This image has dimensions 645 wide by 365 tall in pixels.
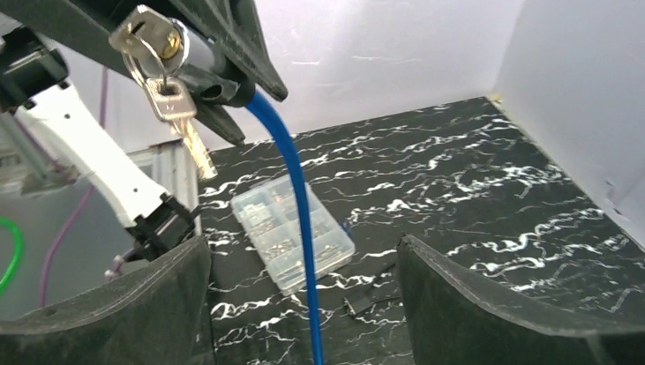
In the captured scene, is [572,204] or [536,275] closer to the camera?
[536,275]

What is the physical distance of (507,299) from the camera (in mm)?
86

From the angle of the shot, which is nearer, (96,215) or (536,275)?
(536,275)

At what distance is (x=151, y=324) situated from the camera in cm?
8.8

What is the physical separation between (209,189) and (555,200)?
653 mm

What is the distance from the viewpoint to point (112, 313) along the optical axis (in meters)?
0.072

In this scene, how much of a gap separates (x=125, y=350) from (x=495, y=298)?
0.079 metres

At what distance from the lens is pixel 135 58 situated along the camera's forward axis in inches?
5.05

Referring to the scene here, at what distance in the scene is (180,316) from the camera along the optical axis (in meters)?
0.108

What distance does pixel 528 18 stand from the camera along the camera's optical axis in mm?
815

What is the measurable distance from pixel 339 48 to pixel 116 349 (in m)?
0.783

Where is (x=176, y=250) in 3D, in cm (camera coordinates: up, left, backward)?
(-2.2, 4.7, -12.1)

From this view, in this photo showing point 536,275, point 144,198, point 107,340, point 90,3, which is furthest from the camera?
point 536,275

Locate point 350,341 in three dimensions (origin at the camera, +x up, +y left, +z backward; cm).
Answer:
(-22.7, -4.0, -54.0)

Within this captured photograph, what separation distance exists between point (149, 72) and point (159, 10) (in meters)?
0.085

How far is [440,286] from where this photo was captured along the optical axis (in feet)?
0.322

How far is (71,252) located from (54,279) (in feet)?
0.170

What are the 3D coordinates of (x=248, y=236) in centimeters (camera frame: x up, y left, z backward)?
(-9.6, 13.2, -66.9)

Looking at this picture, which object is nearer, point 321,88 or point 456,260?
point 456,260

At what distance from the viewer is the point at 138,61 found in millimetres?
128

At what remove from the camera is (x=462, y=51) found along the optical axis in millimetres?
873

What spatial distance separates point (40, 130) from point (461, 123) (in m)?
0.786

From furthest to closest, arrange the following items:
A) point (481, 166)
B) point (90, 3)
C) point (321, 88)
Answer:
point (321, 88) > point (481, 166) > point (90, 3)
